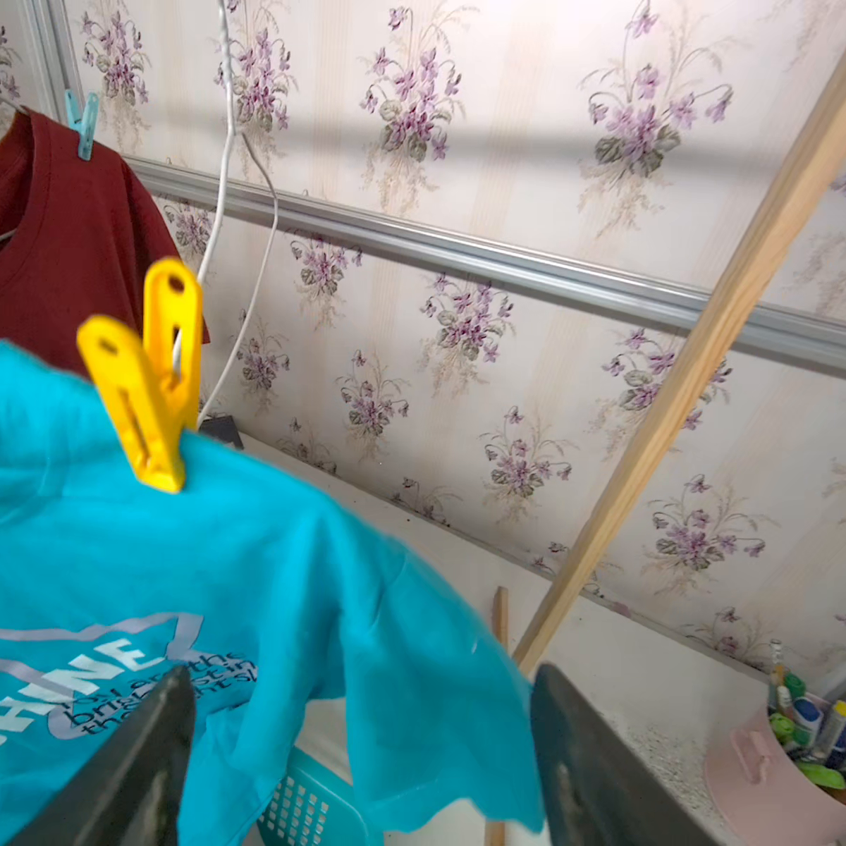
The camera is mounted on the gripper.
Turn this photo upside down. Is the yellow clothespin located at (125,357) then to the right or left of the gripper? Right
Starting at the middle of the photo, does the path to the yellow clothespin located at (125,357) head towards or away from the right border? Away from
